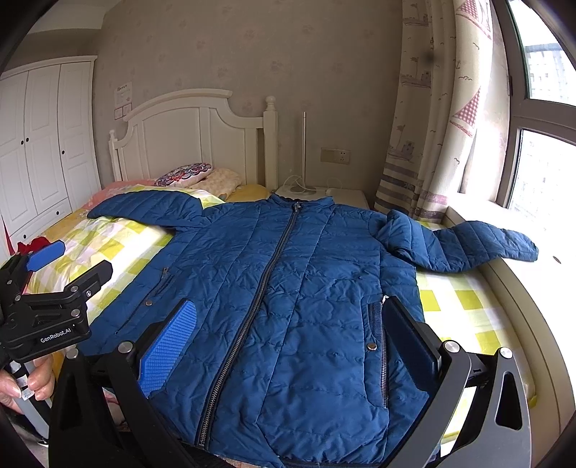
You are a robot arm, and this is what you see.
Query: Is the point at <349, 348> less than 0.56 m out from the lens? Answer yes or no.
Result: yes
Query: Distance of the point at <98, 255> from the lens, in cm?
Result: about 37.1 cm
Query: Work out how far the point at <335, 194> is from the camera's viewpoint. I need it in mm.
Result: about 1192 mm
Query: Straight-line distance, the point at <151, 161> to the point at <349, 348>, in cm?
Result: about 176.5 cm
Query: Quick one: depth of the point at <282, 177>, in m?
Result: about 1.330 m
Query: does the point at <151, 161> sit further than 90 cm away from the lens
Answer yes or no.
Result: yes
